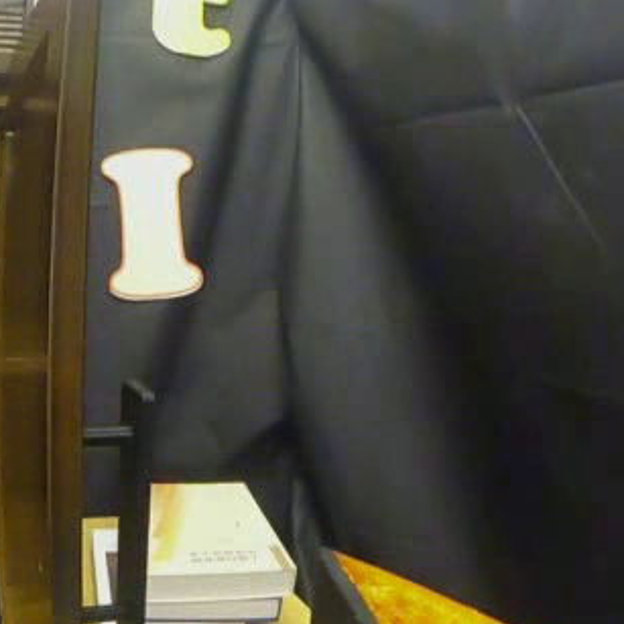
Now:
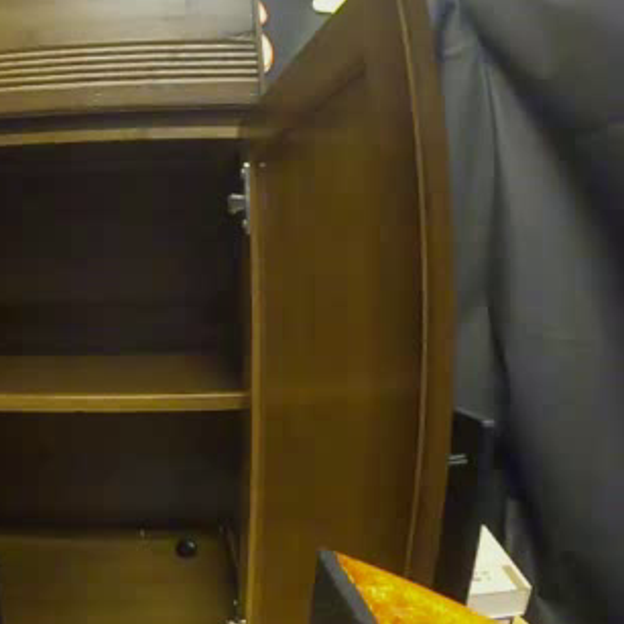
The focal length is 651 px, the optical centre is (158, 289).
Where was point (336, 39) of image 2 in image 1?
[41, 13]
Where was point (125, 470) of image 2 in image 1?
out of view
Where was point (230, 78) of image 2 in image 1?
out of view
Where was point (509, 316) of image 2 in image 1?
[295, 301]
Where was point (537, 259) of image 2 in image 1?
[326, 247]
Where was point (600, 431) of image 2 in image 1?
[381, 417]
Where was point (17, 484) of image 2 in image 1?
out of view
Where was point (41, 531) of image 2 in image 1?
out of view
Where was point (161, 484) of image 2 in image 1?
out of view
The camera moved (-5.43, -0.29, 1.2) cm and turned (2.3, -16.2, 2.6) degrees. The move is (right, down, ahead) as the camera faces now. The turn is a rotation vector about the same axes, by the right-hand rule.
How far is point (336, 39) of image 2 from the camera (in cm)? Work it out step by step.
Same point in image 1: (41, 13)
Lens distortion: too large to triangulate
Depth by eye ≈ 24.3 cm
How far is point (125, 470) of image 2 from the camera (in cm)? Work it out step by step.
Same point in image 1: out of view, so can't triangulate
Depth by eye ≈ 82.5 cm
